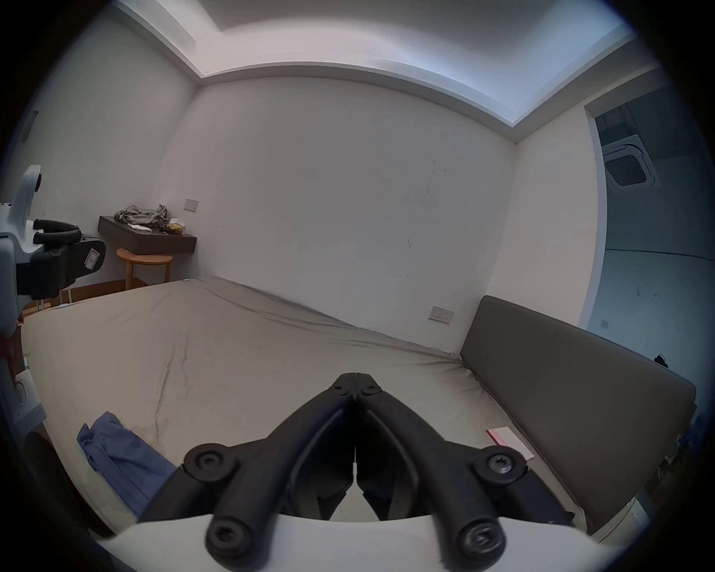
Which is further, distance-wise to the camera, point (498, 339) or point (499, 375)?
point (498, 339)

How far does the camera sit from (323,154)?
129.9cm

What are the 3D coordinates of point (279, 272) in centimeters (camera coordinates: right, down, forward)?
(-54.7, -9.8, 142.0)

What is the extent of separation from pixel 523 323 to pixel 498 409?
453 millimetres

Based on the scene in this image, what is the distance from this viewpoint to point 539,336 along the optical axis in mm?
723

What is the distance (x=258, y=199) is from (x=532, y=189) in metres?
1.959

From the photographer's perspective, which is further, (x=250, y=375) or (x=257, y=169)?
(x=257, y=169)

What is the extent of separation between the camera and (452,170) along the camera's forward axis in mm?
1286

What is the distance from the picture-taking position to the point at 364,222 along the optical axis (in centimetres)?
136.1

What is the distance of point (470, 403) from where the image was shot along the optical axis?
2.658 feet

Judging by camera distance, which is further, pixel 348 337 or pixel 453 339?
pixel 453 339

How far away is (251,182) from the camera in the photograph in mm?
1335

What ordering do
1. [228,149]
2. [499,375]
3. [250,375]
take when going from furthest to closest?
[228,149], [499,375], [250,375]

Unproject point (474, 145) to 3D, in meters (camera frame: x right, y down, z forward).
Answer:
(0.916, -1.103, 1.244)

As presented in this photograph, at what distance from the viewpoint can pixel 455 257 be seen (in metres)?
1.372

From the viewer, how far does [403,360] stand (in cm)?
111.2

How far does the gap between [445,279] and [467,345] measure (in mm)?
503

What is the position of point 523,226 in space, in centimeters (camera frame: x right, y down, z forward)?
(112.0, -40.6, 110.6)

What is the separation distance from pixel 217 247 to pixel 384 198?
1317mm

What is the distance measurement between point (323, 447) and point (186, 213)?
82.29 inches

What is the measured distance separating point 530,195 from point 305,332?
170.3cm

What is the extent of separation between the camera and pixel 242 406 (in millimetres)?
467

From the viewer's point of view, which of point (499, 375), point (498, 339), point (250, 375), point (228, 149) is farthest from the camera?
point (228, 149)
